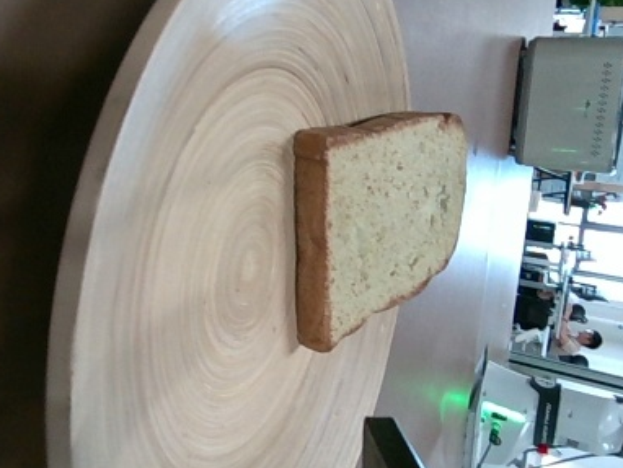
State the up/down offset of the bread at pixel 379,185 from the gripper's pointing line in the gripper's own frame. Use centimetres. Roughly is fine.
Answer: Nudge it 5 centimetres up.
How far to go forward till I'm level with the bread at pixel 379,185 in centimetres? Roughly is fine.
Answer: Something like 18 centimetres.
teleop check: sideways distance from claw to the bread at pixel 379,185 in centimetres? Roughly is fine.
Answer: 10 centimetres to the right, approximately.
